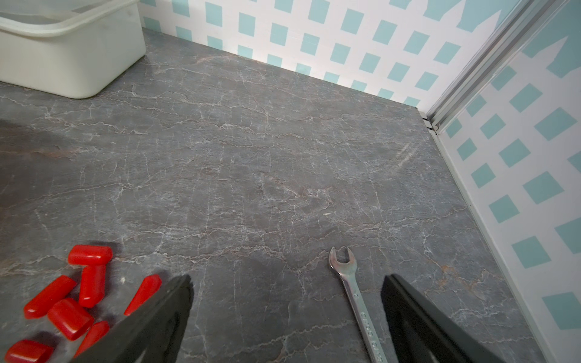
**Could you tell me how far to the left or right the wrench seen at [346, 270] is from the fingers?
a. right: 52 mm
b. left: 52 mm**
a

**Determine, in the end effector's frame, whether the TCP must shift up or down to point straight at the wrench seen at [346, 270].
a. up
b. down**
b

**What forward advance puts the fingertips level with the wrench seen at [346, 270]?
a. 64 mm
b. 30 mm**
a

